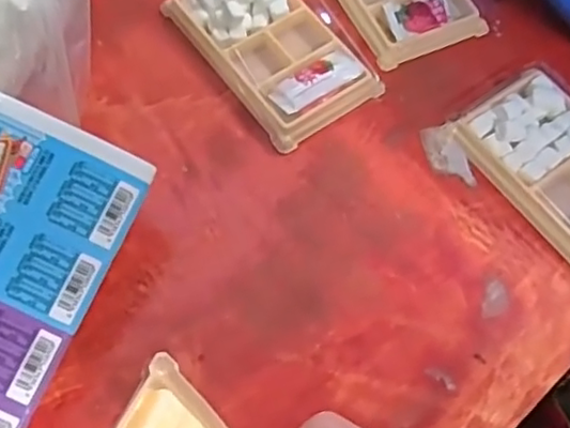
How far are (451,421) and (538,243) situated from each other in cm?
11.5

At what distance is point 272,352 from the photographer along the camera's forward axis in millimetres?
356

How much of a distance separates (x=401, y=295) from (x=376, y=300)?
14mm

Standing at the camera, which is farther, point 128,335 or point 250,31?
point 250,31

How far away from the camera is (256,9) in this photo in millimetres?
438

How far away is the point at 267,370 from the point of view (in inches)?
13.86

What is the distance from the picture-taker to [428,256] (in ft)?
1.246

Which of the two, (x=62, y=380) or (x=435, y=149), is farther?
(x=435, y=149)

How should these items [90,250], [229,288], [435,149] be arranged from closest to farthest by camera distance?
1. [90,250]
2. [229,288]
3. [435,149]

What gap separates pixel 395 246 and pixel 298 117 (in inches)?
3.80

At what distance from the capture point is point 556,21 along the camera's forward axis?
1.468 feet

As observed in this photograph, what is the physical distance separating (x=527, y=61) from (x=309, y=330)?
228 mm

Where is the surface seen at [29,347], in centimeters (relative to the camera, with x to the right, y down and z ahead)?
(-12.1, 6.3, 31.8)

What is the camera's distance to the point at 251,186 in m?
0.396

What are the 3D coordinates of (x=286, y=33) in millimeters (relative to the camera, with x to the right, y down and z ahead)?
(1, -119, 442)

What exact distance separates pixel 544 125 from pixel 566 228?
0.066m

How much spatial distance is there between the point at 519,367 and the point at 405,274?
0.076 meters

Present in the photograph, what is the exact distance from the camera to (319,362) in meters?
0.353

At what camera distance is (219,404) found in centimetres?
34.2

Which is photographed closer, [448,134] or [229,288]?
[229,288]

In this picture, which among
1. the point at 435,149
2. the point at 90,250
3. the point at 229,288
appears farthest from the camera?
the point at 435,149

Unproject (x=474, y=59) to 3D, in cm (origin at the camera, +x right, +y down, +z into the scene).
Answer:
(12.3, -10.1, 44.0)

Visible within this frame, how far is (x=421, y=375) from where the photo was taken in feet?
1.150
